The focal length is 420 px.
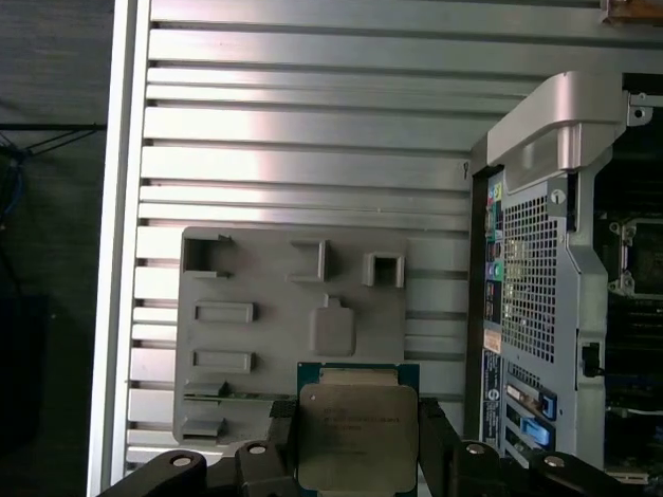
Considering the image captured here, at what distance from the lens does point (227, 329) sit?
40.1cm

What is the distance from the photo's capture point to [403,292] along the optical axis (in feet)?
1.32

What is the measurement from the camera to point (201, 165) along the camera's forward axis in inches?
16.41

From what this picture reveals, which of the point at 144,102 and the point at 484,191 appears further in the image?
the point at 144,102

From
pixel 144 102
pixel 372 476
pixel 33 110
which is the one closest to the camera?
pixel 372 476

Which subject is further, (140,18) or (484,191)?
(140,18)

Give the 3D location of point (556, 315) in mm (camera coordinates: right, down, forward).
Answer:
(142, 42, 263)

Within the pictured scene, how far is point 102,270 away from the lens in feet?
1.35

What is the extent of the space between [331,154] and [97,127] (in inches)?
40.22

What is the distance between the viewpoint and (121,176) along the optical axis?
418mm

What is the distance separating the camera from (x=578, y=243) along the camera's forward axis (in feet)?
0.83

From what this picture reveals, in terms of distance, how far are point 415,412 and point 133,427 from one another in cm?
36.1

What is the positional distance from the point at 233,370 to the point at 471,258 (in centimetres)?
24.5

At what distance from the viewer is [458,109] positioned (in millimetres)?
417

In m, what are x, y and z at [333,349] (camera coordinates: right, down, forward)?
(0.001, 0.063, 0.262)

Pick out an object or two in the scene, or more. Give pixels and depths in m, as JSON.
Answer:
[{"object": "slatted aluminium table", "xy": [313, 122], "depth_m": 0.418}, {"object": "cpu", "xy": [358, 437], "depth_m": 0.149}, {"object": "grey fixture plate", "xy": [260, 343], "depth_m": 0.401}]

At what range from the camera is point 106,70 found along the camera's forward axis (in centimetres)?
131.0

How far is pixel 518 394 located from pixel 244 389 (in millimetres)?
245
